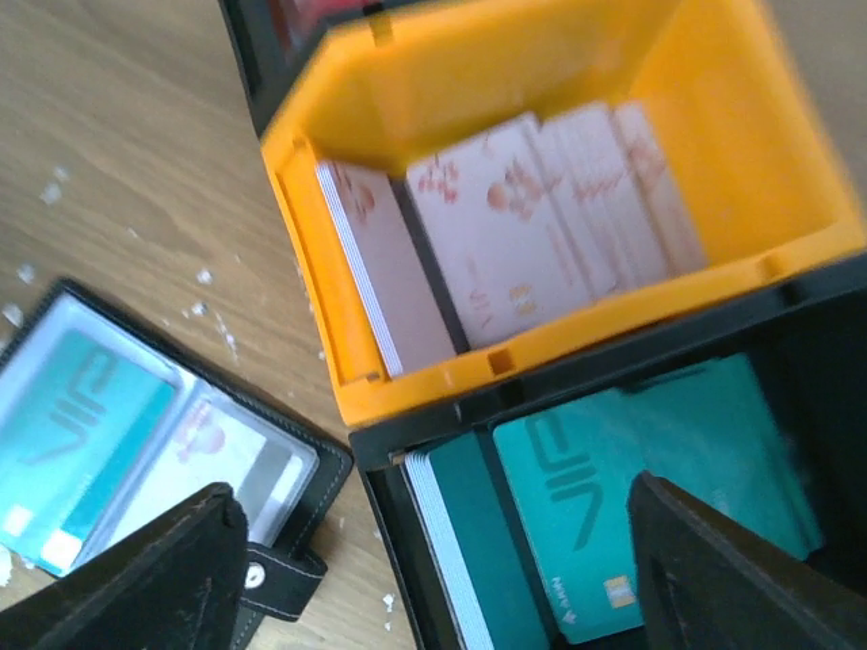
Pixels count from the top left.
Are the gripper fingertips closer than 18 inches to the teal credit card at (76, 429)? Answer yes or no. Yes.
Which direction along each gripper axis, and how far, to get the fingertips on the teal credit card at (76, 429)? 5.8 inches to the left / 2.4 inches down / 4.0 inches forward.
